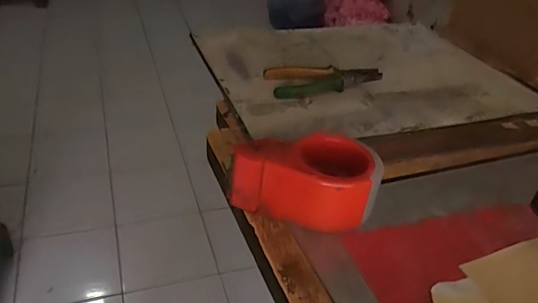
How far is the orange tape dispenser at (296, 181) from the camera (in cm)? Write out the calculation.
Edge pixels: (232, 164), (376, 193)
Physical size across the line of sight ≈ 14.7 cm
Apparent size = √((376 - 232)² + (193 - 164)²) = 147 px
Focal length ≈ 470 px
Distance = focal length · physical size / apparent size = 470 · 14.7 / 147 = 47.0 cm
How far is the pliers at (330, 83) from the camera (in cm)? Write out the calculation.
Edge pixels: (263, 76), (383, 75)
Physical size across the line of sight ≈ 17.7 cm
Apparent size = √((383 - 263)² + (76 - 75)²) = 120 px
Distance = focal length · physical size / apparent size = 470 · 17.7 / 120 = 69.3 cm
